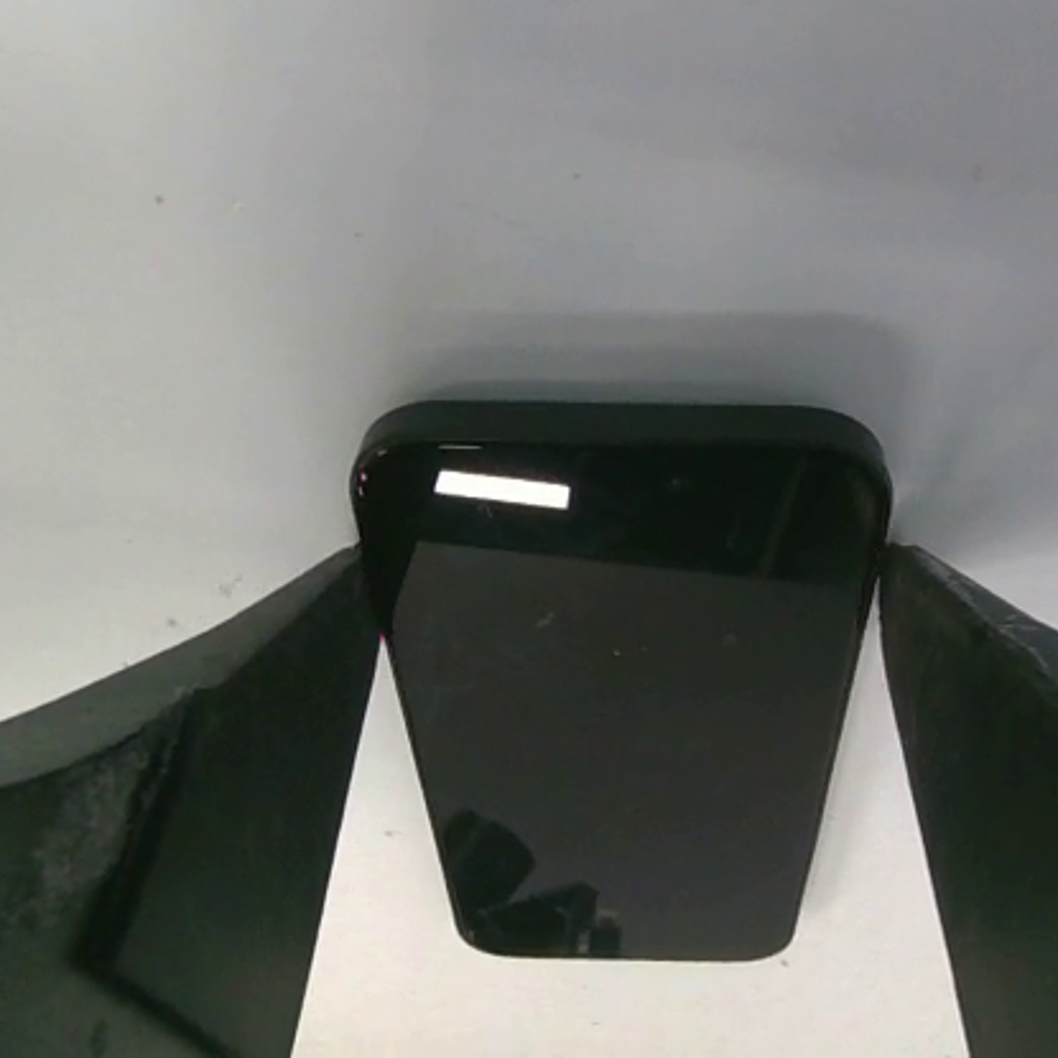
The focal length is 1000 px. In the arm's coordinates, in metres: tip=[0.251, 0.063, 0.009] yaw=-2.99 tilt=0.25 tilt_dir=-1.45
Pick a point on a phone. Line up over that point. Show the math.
Phone: pixel (618, 727)
Spot straight below the gripper: (626, 572)
Offset right in the picture ≈ -0.001 m
Offset up in the picture ≈ -0.025 m
Picture right, in the arm's axes = (cos(yaw), sin(yaw)) = (cos(-2.99), sin(-2.99)) = (-0.989, -0.151)
Picture up, in the arm's axes = (-sin(yaw), cos(yaw)) = (0.151, -0.989)
Move = offset right * picture right + offset up * picture up = -0.001 * (-0.989, -0.151) + (-0.025) * (0.151, -0.989) = (-0.003, 0.025) m
New position = tip + move = (0.251, 0.063) + (-0.003, 0.025) = (0.248, 0.088) m
Length of the move = sqrt((-0.003)^2 + 0.025^2) = 0.025 m
Lined up before the move (within 0.02 m)? 0.025 >= 0.02, so no
